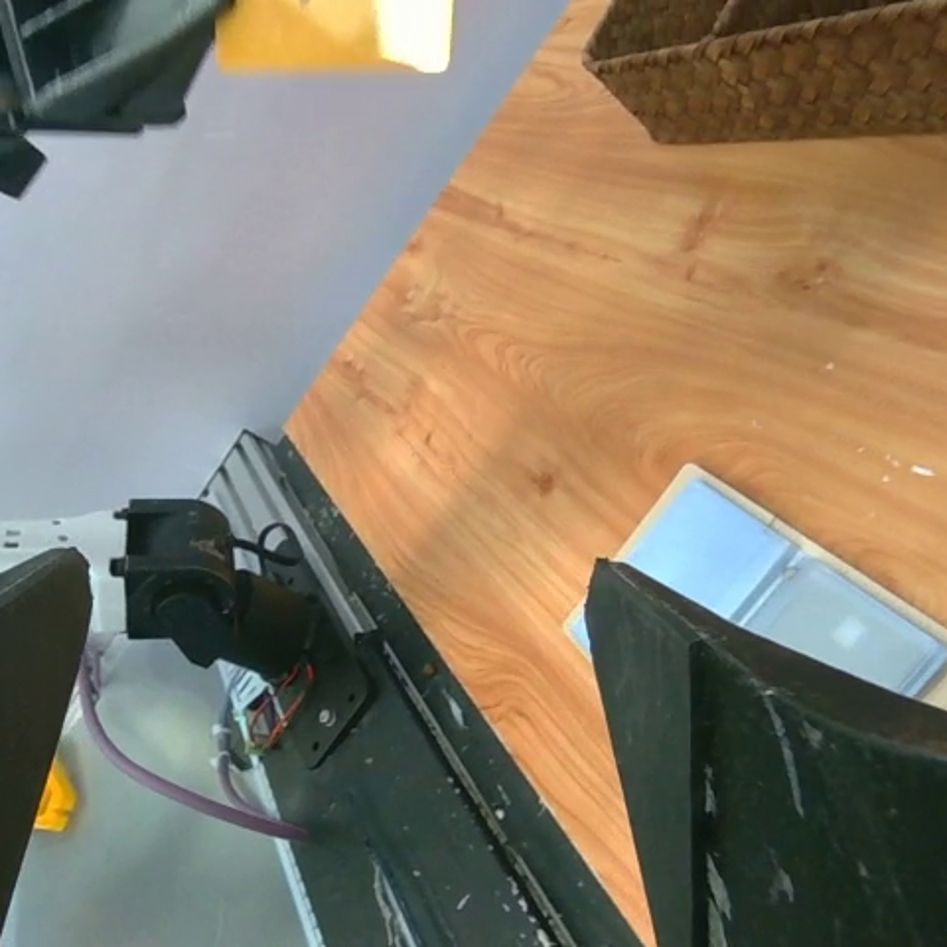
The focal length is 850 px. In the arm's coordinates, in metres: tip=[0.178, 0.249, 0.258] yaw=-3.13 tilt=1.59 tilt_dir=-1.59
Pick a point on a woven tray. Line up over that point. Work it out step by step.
Woven tray: at (728, 70)
Where the gripper would land: (920, 863)
Offset right in the image ≈ 0.081 m (measured parallel to the ground, though from here the point appears left of the landing spot)
Offset up in the image ≈ 0.346 m
Image right, in the arm's axes = (cos(yaw), sin(yaw)) = (cos(-3.13), sin(-3.13)) = (-1.000, -0.012)
Image up, in the arm's axes = (-sin(yaw), cos(yaw)) = (0.012, -1.000)
Move = offset right * image right + offset up * image up = 0.081 * (-1.000, -0.012) + 0.346 * (0.012, -1.000) = (-0.077, -0.347) m
Target = tip + move = (0.178, 0.249) + (-0.077, -0.347) = (0.101, -0.098) m
Distance to move = sqrt((-0.077)^2 + (-0.347)^2) = 0.355 m
Already lined up (within 0.02 m)? 0.355 >= 0.02, so no
